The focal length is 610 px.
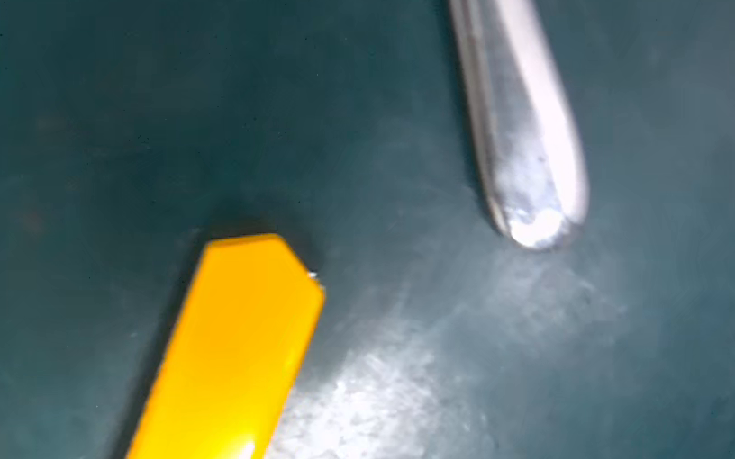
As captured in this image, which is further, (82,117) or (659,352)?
(659,352)

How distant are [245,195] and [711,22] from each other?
0.087 metres

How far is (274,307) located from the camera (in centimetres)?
11.3

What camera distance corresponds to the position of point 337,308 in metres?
0.126

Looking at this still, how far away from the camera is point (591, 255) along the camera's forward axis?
0.135 meters

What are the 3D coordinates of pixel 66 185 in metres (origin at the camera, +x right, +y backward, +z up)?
(-0.058, -0.108, 0.008)

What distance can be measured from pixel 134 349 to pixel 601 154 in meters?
0.097

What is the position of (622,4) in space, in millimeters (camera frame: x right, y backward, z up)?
(42, -126, 36)

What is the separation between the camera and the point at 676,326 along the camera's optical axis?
5.64 inches

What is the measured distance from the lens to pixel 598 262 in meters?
0.136

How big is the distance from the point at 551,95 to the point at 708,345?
0.208ft

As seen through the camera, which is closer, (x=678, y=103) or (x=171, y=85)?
(x=171, y=85)

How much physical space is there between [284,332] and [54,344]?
0.161ft

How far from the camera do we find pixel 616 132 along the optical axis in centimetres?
13.1

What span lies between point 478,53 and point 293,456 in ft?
0.274

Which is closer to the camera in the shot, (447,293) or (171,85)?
(171,85)

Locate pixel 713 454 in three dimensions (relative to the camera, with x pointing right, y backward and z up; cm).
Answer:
(7.4, -15.2, -4.8)

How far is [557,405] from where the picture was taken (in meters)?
0.141

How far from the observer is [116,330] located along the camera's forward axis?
116mm

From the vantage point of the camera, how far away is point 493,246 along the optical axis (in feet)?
0.427
